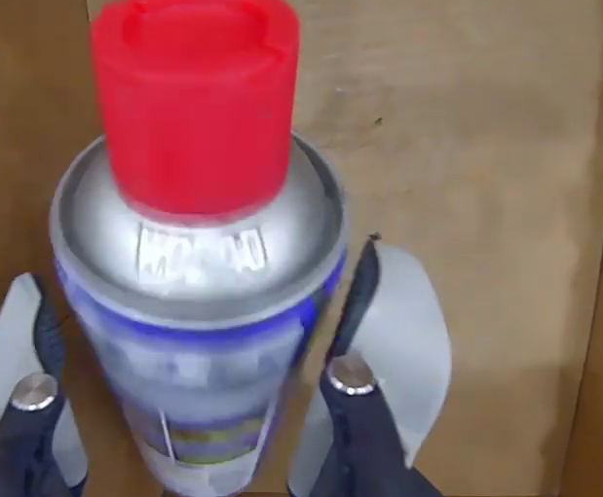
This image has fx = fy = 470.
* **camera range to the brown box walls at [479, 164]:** 21cm
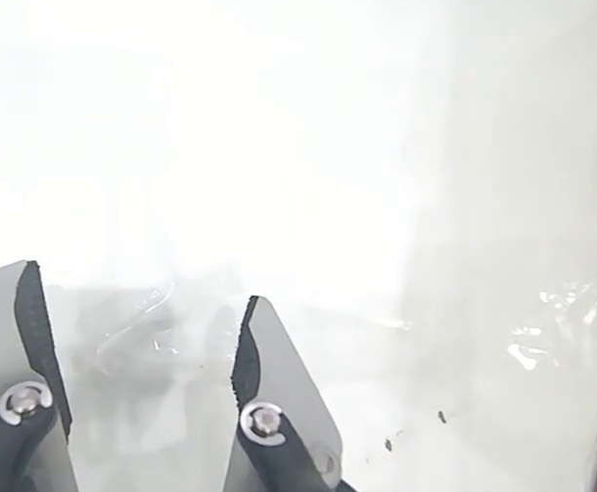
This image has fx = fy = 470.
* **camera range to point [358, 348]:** 17cm
